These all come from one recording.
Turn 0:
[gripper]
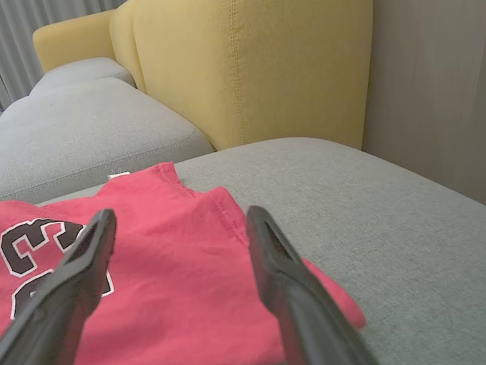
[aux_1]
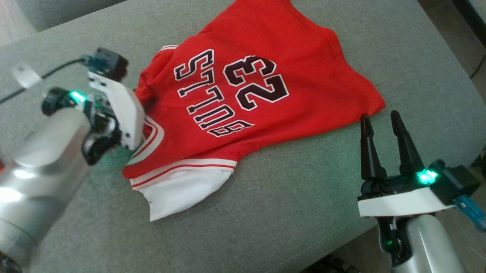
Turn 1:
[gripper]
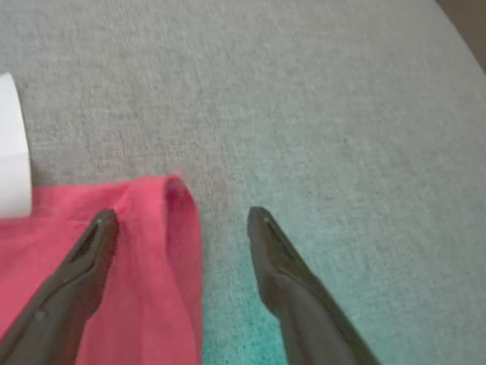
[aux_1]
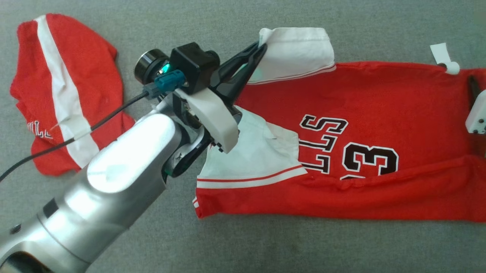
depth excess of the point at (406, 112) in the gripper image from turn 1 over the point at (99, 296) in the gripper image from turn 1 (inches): 3.7
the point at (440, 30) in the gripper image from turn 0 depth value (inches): 22.8
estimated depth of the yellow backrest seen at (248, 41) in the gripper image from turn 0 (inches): 22.3
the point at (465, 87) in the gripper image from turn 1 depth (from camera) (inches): 8.1
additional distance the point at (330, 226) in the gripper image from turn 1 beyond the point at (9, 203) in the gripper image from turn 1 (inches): 1.8
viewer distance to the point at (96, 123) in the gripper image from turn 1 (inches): 4.4
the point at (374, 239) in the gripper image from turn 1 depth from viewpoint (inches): 5.3
